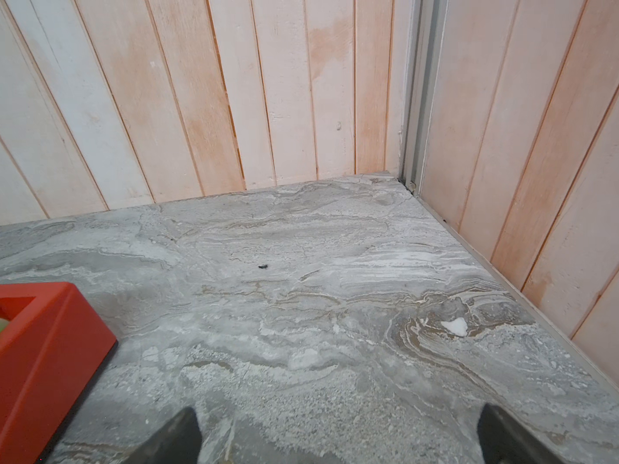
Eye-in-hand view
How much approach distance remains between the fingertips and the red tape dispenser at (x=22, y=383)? I'd say 5.8 cm.
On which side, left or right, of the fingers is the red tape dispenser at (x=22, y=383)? left
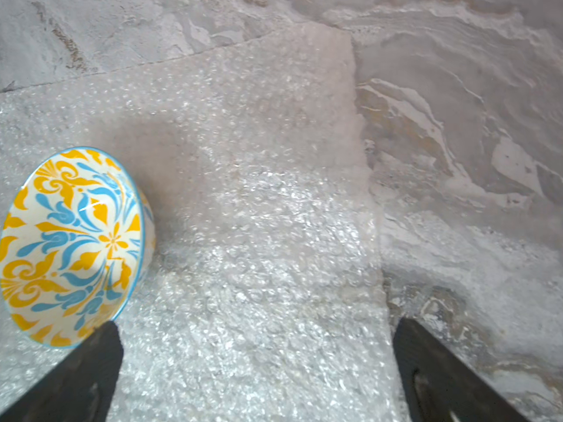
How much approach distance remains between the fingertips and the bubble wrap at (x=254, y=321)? I'd say 7.9 cm.
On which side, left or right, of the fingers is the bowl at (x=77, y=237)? left
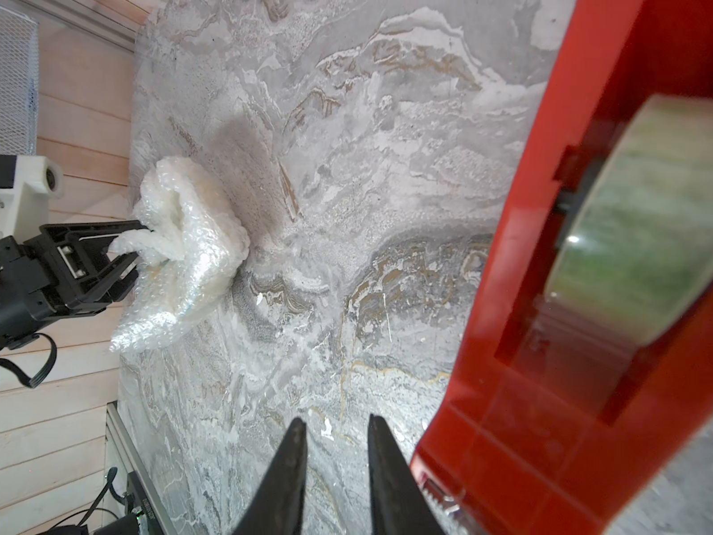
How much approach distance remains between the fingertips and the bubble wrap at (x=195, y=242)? I'd say 17.1 cm.
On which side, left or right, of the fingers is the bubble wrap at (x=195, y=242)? left
